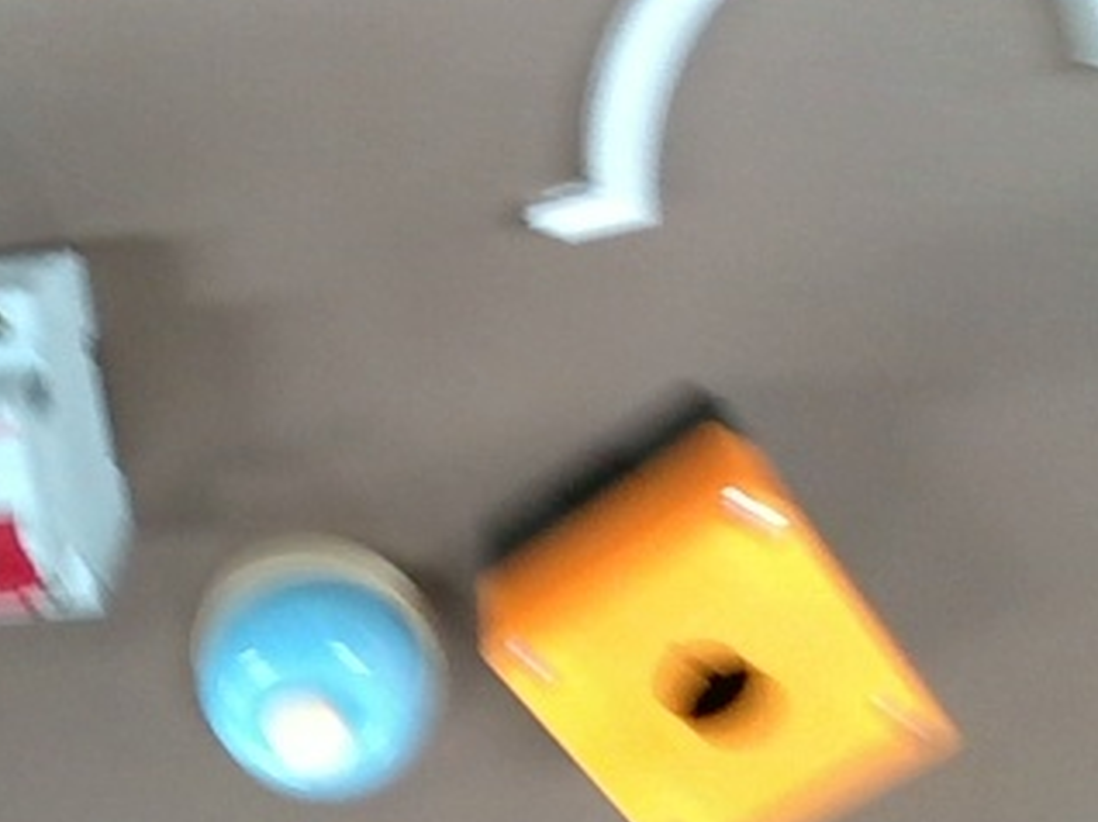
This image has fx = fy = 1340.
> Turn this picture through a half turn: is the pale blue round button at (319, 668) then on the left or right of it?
right
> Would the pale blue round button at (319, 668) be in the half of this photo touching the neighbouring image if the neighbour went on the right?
no
